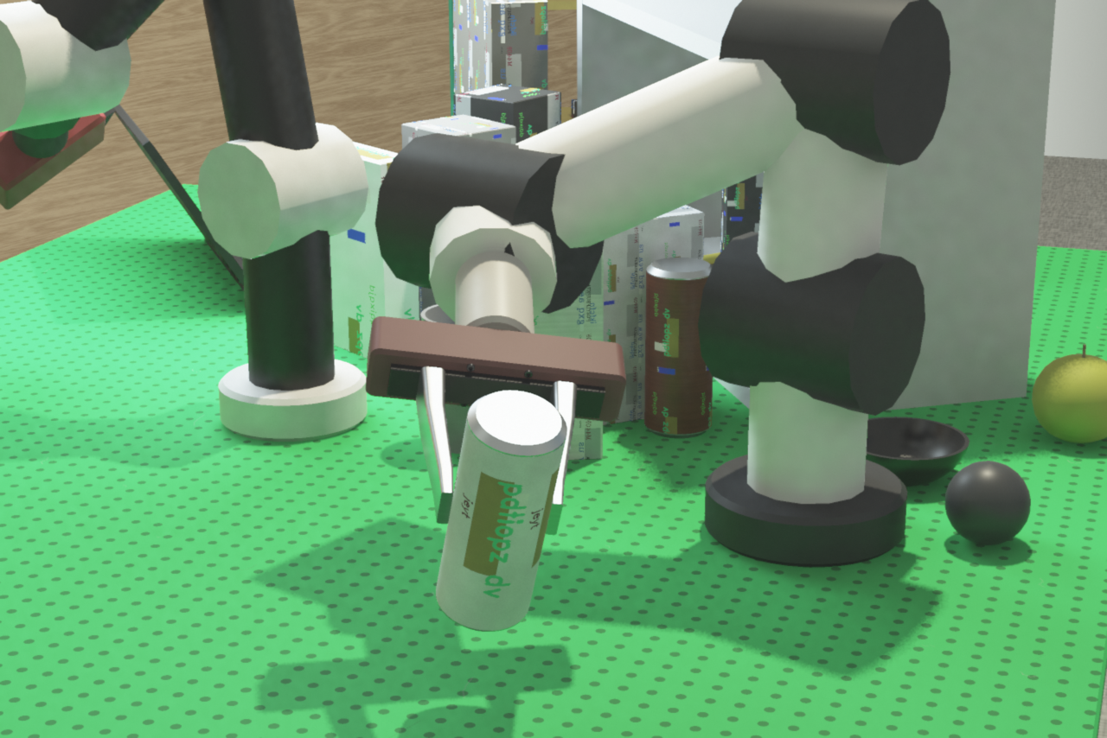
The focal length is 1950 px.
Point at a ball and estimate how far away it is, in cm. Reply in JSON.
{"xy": [988, 503], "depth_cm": 128.7}
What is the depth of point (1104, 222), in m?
5.215
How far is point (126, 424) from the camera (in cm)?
155.6
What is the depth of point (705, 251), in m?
2.010
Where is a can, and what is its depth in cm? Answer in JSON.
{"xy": [500, 510], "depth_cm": 102.0}
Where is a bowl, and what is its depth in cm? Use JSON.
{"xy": [915, 445], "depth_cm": 146.8}
